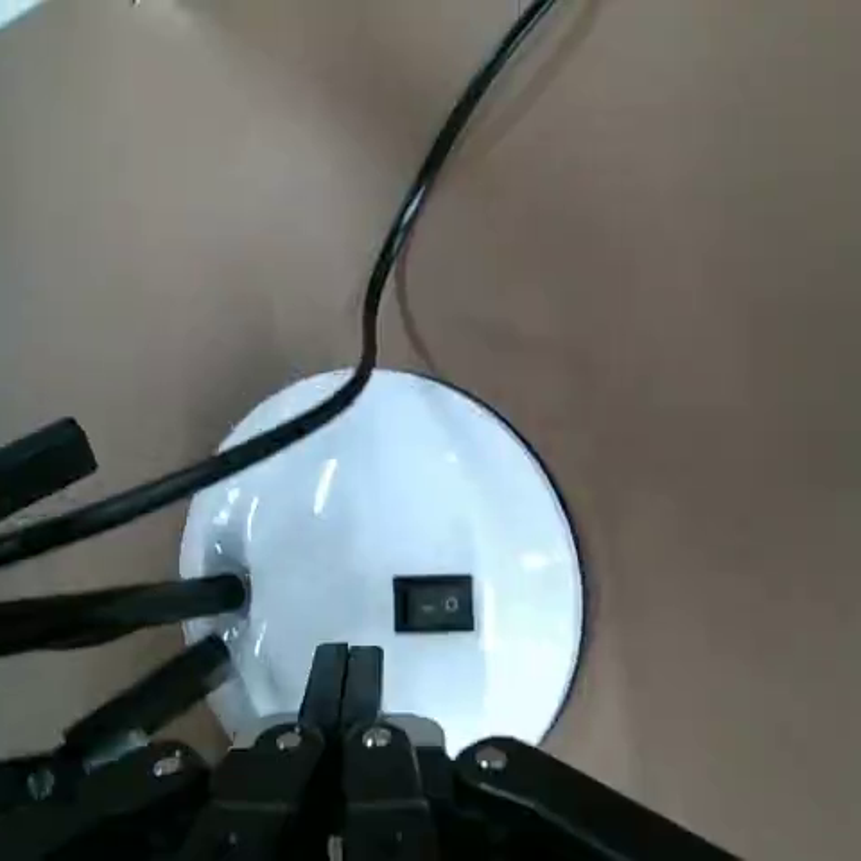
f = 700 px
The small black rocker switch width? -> roughly 1.6 cm
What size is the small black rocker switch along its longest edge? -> roughly 2.2 cm
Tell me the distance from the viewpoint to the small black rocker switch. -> roughly 19.9 cm
